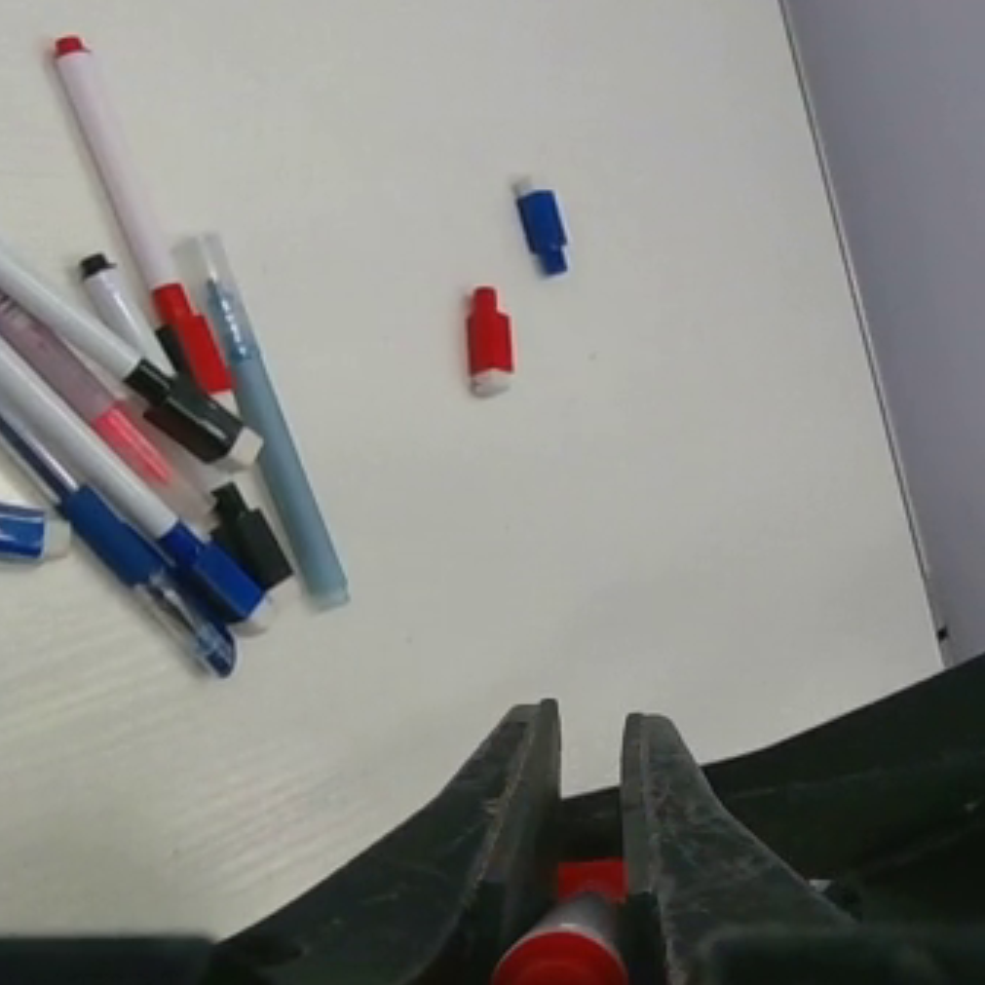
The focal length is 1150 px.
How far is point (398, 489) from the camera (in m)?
0.40
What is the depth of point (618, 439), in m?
0.50
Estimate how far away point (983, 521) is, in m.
0.78
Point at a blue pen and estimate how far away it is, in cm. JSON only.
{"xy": [287, 483], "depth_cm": 35.1}
